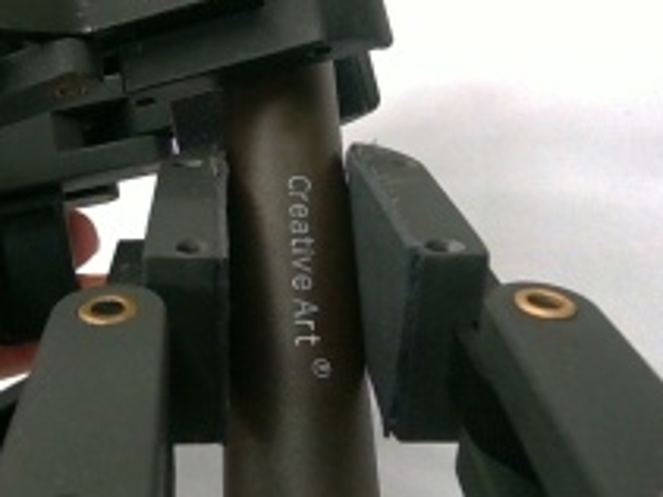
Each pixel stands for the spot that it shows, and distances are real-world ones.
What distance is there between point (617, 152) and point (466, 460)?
5.17 inches

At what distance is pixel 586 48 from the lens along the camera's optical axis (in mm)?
218

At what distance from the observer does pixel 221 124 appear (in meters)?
0.103

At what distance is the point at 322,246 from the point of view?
95 mm

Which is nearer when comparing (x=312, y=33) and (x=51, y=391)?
(x=51, y=391)

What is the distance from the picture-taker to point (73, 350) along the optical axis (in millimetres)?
65

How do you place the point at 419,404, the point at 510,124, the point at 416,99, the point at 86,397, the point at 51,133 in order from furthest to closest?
the point at 416,99
the point at 510,124
the point at 51,133
the point at 419,404
the point at 86,397

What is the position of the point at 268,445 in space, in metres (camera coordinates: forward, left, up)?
(0.085, 0.008, -0.024)

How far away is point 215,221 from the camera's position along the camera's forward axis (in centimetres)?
8.2

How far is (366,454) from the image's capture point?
8.9cm

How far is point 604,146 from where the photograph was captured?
19.2 cm

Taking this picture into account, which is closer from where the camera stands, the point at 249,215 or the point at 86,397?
the point at 86,397

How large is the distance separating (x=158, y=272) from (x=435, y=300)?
0.031 metres

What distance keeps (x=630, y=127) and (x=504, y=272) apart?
0.168 feet

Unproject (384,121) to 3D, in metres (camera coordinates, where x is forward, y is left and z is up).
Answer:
(0.258, -0.019, 0.048)

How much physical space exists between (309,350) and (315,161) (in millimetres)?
28

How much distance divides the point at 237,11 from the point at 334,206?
0.099ft

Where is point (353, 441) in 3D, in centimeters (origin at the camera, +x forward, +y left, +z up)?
(8.8, -0.2, -2.4)

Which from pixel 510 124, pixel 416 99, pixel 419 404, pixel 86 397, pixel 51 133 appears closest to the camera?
pixel 86 397

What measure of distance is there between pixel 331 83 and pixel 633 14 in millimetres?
147

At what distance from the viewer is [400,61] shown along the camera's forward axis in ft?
0.903

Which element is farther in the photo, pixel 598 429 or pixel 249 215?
pixel 249 215

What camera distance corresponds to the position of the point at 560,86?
0.215 metres
